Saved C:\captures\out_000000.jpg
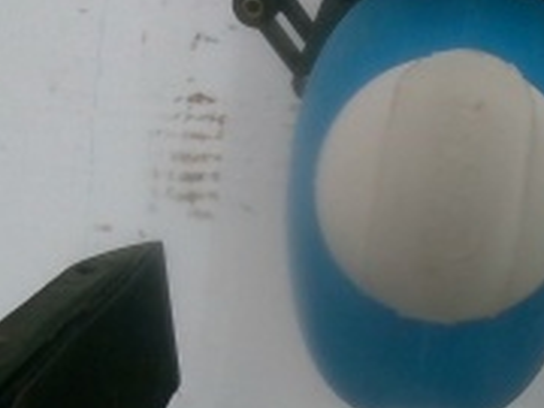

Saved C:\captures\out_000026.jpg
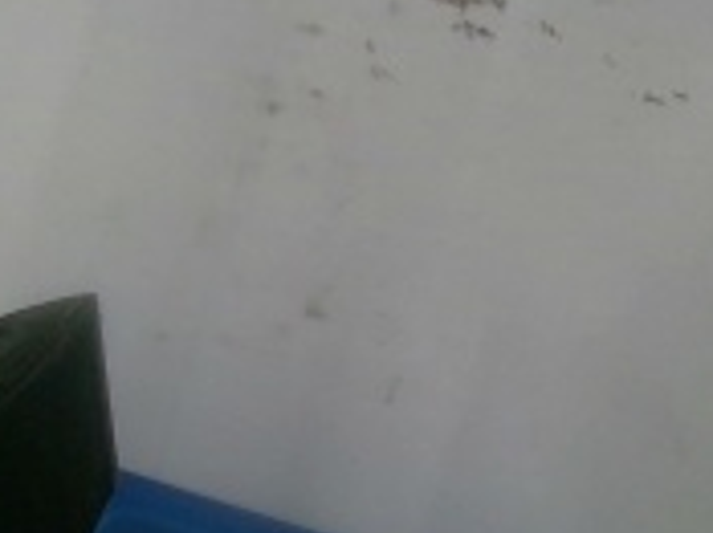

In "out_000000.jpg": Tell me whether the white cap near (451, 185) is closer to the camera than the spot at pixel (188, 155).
yes
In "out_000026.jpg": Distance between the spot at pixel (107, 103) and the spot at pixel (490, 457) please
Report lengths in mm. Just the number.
197
